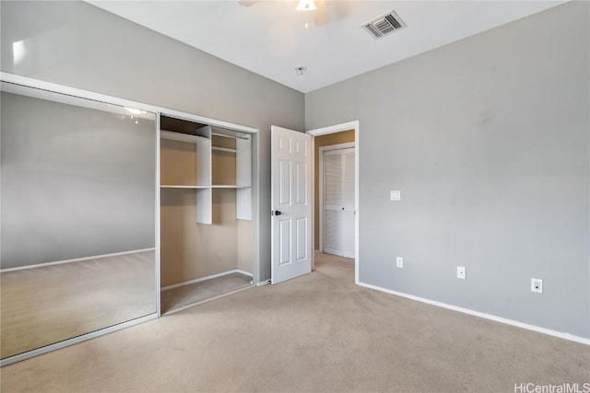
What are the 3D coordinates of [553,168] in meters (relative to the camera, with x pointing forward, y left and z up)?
(2.34, -2.19, 0.23)

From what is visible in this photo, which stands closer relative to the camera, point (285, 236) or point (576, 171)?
point (576, 171)

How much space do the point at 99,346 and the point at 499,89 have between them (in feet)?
13.5

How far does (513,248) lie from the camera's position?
8.28ft

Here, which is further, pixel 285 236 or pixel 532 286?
pixel 285 236

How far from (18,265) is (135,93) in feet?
5.42

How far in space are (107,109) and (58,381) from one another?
2.06 meters

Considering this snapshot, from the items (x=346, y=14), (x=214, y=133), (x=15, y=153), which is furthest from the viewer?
(x=214, y=133)

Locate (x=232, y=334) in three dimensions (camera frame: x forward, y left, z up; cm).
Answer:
(234, 53, -117)

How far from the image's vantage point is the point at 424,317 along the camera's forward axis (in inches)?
105

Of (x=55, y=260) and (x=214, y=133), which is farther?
(x=214, y=133)

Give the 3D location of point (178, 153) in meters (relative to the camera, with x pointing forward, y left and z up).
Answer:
(3.45, 1.46, 0.54)

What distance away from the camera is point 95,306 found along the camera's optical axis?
245cm

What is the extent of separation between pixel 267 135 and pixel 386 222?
191cm

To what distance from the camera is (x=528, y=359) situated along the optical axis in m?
2.00

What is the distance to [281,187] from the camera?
12.2 ft

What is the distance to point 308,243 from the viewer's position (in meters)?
4.11

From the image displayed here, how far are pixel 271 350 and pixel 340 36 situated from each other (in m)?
2.91

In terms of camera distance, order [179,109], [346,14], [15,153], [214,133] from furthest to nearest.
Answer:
1. [214,133]
2. [179,109]
3. [346,14]
4. [15,153]

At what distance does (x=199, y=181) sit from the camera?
3619 mm

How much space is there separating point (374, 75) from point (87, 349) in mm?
3980

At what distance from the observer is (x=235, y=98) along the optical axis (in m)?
3.38

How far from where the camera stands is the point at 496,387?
171 centimetres
